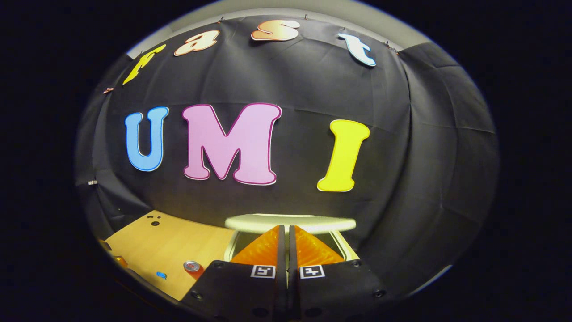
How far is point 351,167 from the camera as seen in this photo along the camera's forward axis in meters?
0.494

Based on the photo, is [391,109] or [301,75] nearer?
[301,75]

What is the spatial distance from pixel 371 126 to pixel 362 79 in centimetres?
22.1

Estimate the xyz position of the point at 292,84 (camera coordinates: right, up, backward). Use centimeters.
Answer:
(2.2, 30.1, -40.1)

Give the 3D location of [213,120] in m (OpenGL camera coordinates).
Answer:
(-0.236, 0.172, -0.409)

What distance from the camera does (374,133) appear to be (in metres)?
0.461

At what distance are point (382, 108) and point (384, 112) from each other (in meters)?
0.022

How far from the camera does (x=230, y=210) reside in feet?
1.758

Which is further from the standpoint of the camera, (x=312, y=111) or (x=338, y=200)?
(x=338, y=200)

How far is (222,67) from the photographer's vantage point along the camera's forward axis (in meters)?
0.355

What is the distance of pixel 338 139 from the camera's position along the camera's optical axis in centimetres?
45.7

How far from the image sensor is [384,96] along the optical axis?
421 millimetres

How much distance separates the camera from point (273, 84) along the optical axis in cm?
39.6

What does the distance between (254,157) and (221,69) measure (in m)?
0.390

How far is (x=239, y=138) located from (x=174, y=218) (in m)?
0.692

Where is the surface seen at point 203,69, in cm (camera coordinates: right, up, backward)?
(-30.2, 40.7, -34.5)

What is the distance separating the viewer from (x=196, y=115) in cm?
39.6

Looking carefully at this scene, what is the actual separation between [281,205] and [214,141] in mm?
354

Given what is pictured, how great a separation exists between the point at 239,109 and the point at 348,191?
0.524 meters

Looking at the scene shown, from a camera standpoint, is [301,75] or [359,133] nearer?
[301,75]

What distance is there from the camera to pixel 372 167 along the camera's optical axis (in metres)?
0.504
